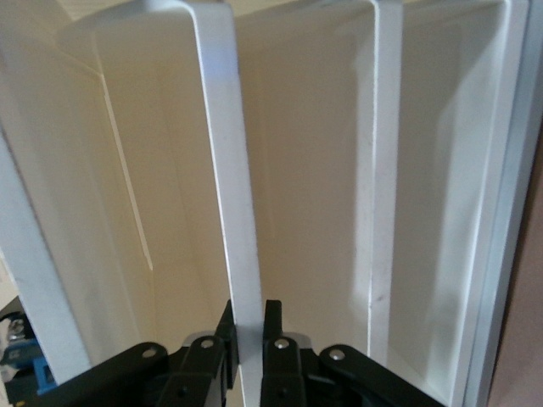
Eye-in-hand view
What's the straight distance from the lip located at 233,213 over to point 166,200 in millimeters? 326
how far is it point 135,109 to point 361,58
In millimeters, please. 303
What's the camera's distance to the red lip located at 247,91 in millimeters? Not in frame
